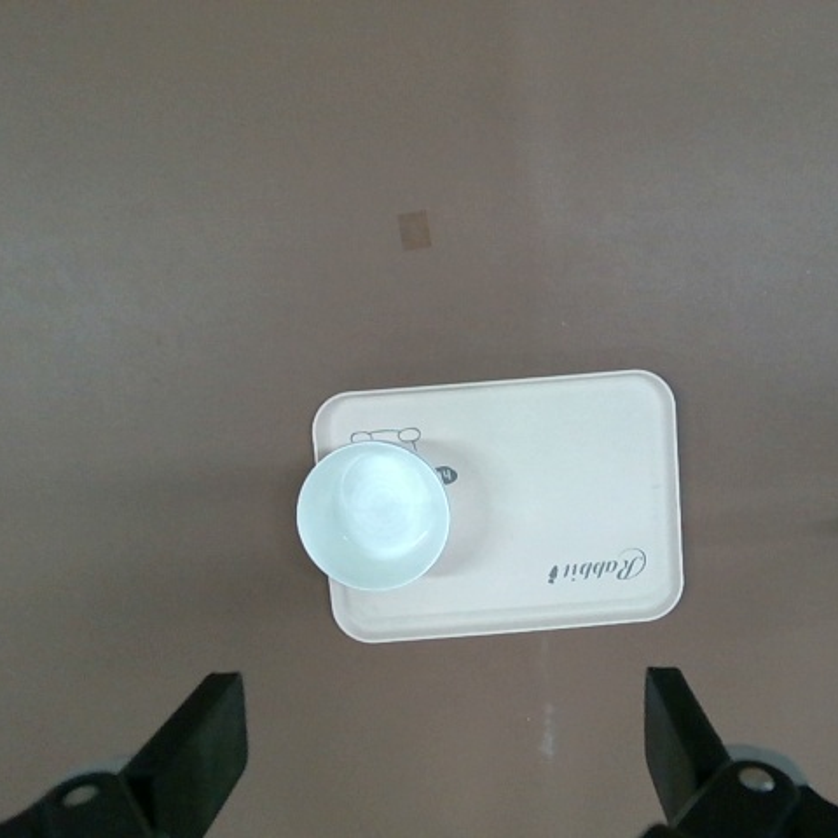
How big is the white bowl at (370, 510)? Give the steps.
Actual span ≈ 11.8 cm
Edges: (297, 515), (449, 515)
Span in the image = 449 - 297 = 152 px
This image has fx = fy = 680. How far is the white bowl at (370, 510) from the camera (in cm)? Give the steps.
Depth = focal length · actual span / span in the image = 680 · 11.8 / 152 = 52.8 cm
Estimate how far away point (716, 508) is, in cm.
58.7
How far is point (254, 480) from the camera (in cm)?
58.1
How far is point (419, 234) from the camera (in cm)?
55.7
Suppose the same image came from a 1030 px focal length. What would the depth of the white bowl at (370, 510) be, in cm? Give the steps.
Depth = focal length · actual span / span in the image = 1030 · 11.8 / 152 = 80.0 cm
